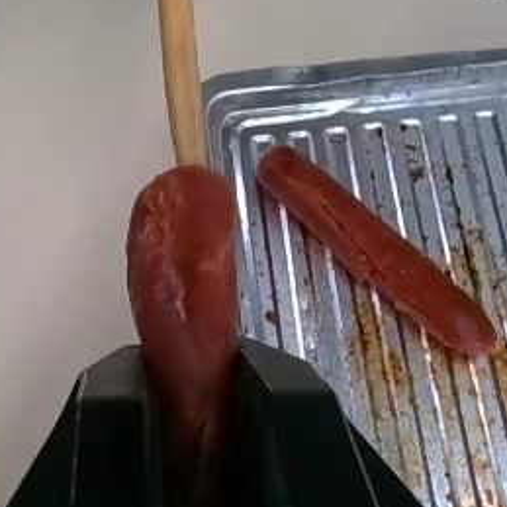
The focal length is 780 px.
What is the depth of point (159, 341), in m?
0.089
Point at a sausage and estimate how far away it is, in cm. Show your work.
Location: (365, 243)
Edges: (261, 158), (489, 350)
Size in pixels = √((489 - 261)² + (350 - 158)²) = 298 px
Physical size ≈ 9.0 cm
Distance from the camera = focal length · physical size / size in pixels = 780 · 9.0 / 298 = 23.6 cm
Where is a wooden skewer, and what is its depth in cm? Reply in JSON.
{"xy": [183, 77], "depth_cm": 11.4}
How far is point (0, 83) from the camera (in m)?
0.296
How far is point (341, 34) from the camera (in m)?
0.284
